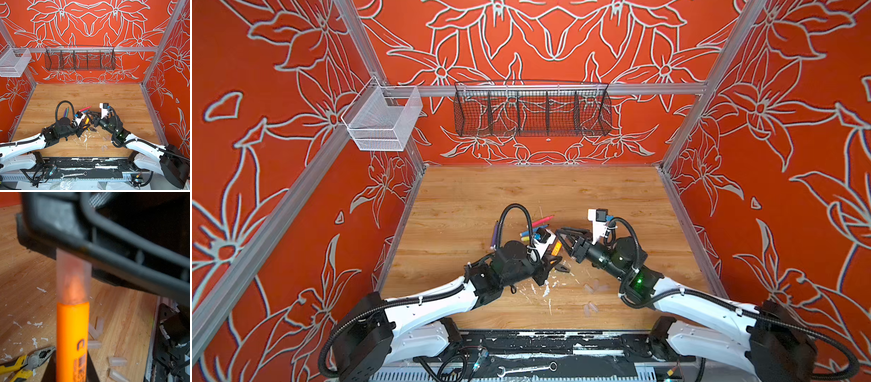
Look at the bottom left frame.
### If you measured straight from point (156,354) to point (151,379) with a ruler, what would you get?
(a) 56 mm
(b) 37 mm
a

### I'm trying to figure out if point (168,311) or point (151,379) is closer to the camera. Which?
(a) point (168,311)
(b) point (151,379)
b

### depth of point (177,374)
(a) 334 mm
(b) 721 mm
a

### Out of point (13,297) and point (156,354), which one is the farther away?
(a) point (13,297)
(b) point (156,354)
b

### What distance is point (48,376) from the camera at?
(a) 136 mm
(b) 66 mm
b

### How far from the camera would you say point (25,322) is?
(a) 249 mm
(b) 134 mm
a

